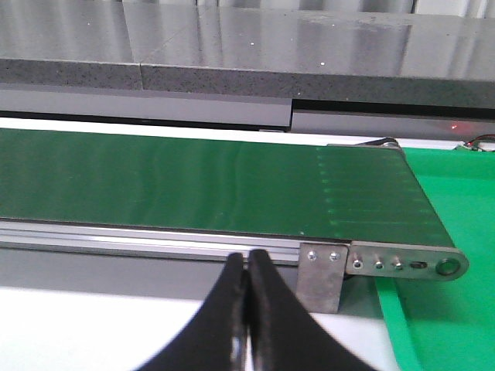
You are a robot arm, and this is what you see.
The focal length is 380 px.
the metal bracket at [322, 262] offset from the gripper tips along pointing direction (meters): 0.139
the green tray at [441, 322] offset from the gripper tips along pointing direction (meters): 0.140
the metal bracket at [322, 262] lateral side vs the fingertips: right
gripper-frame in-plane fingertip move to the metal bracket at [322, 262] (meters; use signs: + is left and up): (-0.052, -0.084)
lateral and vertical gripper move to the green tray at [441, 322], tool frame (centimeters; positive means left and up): (-14.6, -13.7)
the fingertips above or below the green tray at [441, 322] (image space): above
